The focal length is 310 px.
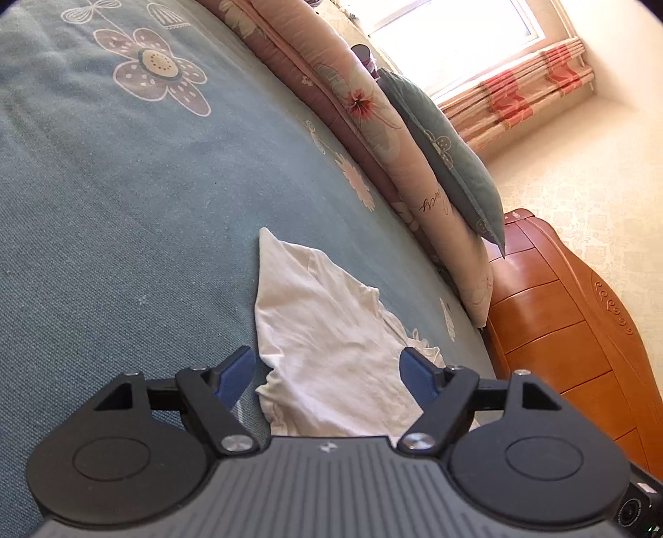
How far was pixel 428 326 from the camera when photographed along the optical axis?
0.540 m

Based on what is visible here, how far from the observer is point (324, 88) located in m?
0.648

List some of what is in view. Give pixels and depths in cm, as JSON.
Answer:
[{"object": "blue flowered bedsheet", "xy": [124, 231], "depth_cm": 14.1}]

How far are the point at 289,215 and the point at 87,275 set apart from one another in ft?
0.712

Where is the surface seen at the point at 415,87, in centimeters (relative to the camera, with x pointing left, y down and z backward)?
(-26.5, -58.4, -78.2)

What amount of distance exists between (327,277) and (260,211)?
91mm

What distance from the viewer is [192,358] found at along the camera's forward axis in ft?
0.471

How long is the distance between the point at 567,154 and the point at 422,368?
2.432 m

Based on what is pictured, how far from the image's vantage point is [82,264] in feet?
0.367

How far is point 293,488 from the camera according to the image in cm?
4.8

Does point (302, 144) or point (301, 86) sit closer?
point (302, 144)

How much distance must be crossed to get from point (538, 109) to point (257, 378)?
278.6cm

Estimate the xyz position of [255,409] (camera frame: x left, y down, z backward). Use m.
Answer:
(0.041, 0.073, -0.160)

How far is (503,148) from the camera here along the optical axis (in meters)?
2.116

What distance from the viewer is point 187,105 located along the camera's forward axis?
24.8cm

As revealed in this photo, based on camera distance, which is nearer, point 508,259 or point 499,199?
point 499,199

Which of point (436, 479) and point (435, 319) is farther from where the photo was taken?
point (435, 319)

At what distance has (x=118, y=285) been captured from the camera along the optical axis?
0.413ft
